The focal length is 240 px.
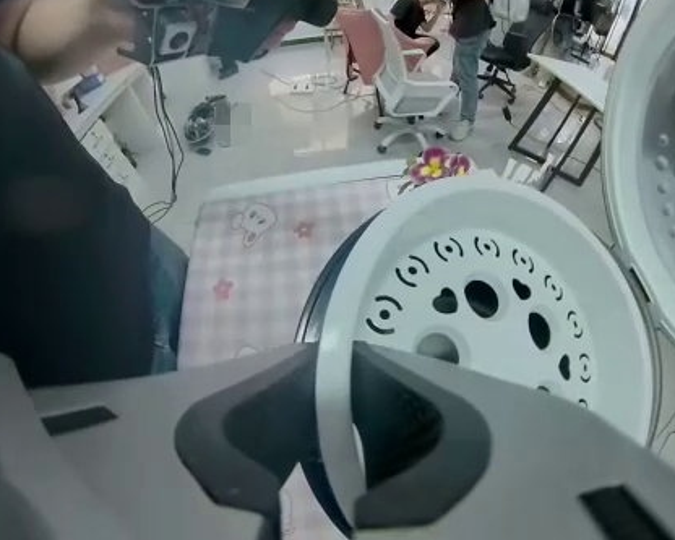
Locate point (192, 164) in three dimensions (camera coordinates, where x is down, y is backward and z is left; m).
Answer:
(-0.840, -1.752, 1.230)

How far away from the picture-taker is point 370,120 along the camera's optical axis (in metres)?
1.793

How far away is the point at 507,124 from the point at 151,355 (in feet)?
8.698

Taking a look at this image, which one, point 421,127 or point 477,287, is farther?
point 421,127

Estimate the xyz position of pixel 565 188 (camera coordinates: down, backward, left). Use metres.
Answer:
(-0.523, -1.329, -1.682)

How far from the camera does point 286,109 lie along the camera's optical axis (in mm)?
1951

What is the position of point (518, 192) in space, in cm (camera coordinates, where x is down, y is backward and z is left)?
(-4.7, -13.1, -11.8)

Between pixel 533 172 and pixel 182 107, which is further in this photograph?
pixel 182 107

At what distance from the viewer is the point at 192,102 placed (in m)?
2.200

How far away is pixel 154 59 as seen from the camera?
12.1cm

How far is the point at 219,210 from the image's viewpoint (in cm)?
46.1

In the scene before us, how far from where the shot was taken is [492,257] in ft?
0.480

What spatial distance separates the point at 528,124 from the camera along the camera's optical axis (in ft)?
4.317

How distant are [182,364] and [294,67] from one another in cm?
333.6

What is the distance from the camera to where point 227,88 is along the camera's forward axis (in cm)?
226.7

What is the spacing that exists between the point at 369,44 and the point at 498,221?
6.152 feet

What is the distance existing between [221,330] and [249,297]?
0.217 feet

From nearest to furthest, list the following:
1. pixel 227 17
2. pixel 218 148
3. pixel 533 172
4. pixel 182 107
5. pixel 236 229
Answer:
1. pixel 227 17
2. pixel 236 229
3. pixel 533 172
4. pixel 218 148
5. pixel 182 107

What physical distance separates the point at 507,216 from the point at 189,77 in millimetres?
4186

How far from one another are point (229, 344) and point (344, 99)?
7.706ft

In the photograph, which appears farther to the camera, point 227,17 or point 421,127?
point 421,127

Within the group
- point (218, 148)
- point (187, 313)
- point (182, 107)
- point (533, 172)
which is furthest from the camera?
point (182, 107)

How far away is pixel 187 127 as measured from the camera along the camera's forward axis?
1.793m
